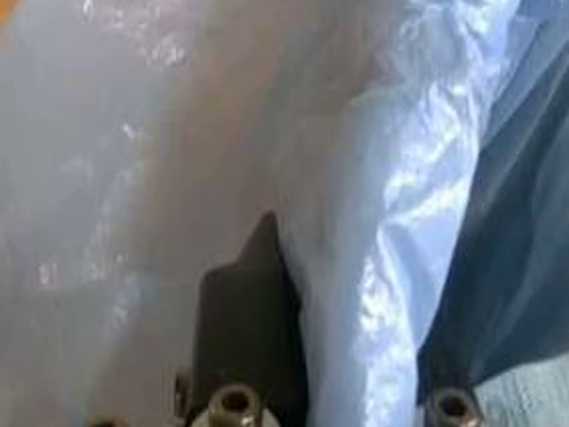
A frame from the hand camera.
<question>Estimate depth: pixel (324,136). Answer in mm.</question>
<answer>109 mm</answer>
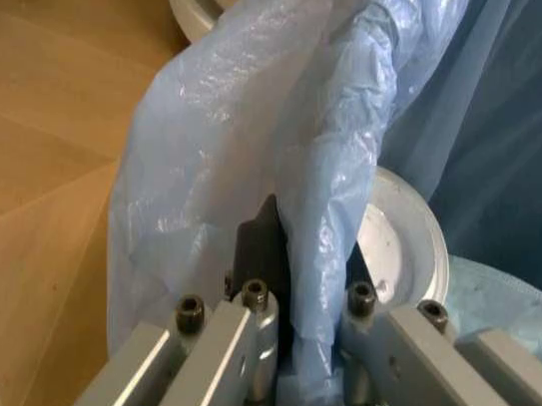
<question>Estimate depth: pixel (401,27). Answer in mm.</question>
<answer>111 mm</answer>
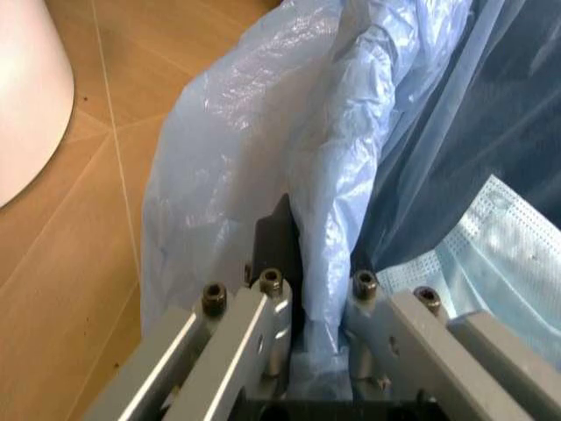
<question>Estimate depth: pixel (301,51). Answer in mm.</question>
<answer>170 mm</answer>
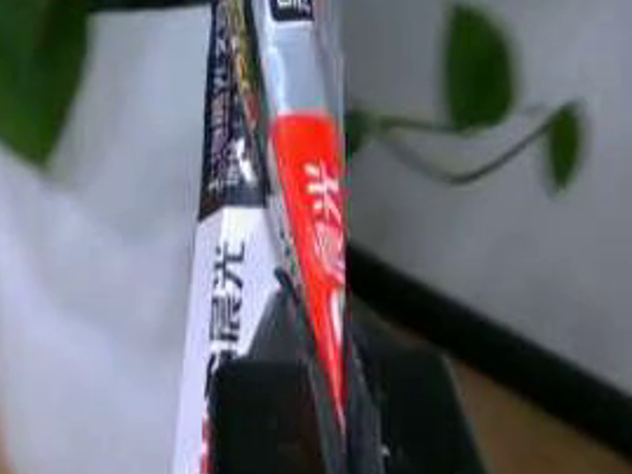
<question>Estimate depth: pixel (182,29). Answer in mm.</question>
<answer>574 mm</answer>
